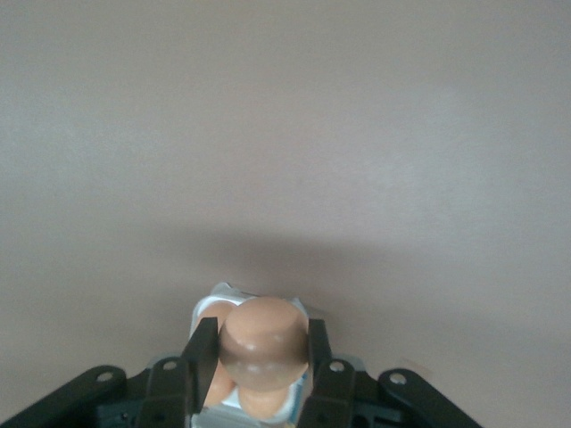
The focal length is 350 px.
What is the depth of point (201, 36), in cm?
34.2
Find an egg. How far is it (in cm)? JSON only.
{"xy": [262, 336], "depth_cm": 14.5}
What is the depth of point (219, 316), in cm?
27.7
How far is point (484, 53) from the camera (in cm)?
29.4
